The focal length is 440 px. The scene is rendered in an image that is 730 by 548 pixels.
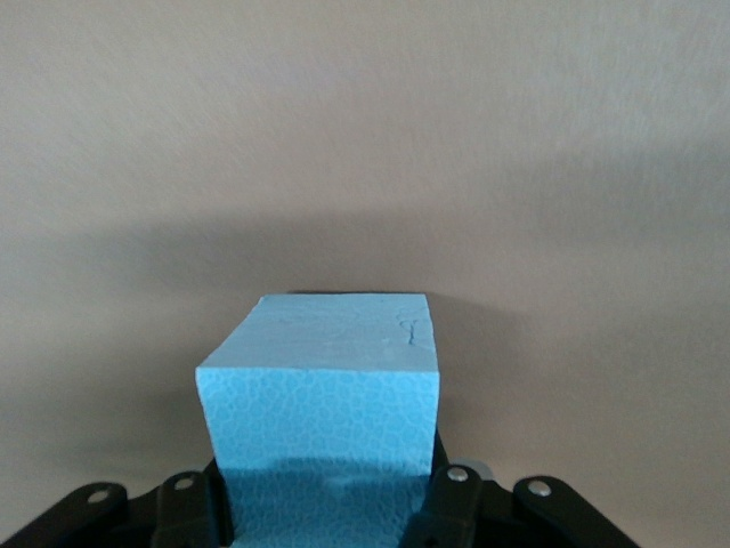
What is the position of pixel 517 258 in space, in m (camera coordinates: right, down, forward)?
(0.051, -0.006, 0.150)

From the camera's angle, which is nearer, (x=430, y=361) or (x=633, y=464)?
(x=430, y=361)

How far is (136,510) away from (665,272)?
169mm

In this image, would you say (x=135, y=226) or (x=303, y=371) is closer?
(x=303, y=371)

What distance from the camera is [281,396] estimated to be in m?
0.106

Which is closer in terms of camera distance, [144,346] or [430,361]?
[430,361]

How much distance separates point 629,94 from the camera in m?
0.134

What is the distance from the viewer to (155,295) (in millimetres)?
172

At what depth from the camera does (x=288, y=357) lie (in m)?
0.110

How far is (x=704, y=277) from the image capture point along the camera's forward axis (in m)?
0.143

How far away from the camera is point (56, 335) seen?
0.599ft

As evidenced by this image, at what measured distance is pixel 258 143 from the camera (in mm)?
153

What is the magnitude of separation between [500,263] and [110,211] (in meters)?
0.146

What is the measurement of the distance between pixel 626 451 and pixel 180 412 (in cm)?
17.4

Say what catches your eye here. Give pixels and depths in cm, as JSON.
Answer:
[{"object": "sky-blue cube", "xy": [325, 394], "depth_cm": 10.5}]

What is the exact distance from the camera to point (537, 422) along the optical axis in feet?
0.534

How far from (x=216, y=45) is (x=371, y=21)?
53mm

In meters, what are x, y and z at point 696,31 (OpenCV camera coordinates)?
(0.096, -0.071, 0.128)
